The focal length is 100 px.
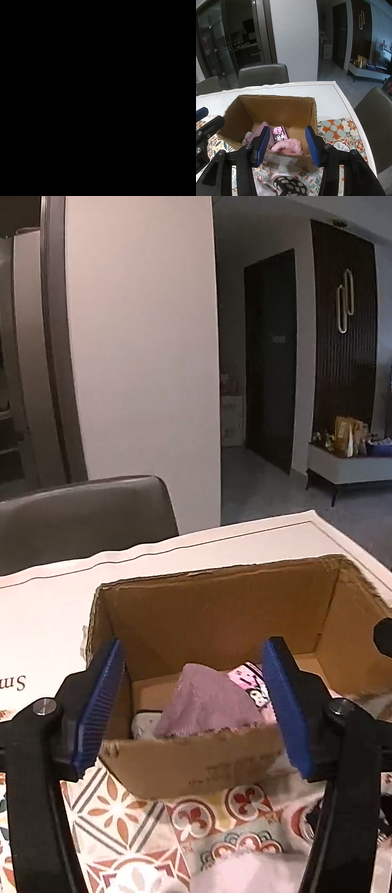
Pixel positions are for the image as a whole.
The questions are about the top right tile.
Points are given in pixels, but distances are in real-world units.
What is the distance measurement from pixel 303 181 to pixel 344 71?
8.805ft

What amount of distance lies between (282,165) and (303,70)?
130.2 centimetres

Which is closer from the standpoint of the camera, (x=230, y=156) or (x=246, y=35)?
(x=230, y=156)

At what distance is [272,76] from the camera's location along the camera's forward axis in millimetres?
574

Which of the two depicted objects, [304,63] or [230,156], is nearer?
[230,156]

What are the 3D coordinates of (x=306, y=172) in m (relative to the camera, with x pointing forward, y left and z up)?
(0.211, -0.039, -0.213)

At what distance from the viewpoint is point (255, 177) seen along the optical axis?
7.11 inches

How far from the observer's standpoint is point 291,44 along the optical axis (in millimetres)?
1111

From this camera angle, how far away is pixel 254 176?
193 mm

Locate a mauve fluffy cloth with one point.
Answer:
[260,129]

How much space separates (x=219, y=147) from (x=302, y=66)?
1328 millimetres

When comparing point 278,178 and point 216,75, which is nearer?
point 278,178

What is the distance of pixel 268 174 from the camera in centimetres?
20.6

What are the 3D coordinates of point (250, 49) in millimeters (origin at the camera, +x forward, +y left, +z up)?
(2672, 1436, 1667)

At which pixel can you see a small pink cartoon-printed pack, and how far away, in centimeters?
(280, 134), 27.8 centimeters

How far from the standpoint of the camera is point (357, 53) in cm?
177.3

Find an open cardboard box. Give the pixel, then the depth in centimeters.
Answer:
(279,108), 26.7 centimeters

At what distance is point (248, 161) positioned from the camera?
5.5 cm

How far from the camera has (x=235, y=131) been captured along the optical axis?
0.234 m

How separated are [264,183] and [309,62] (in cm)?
137.2
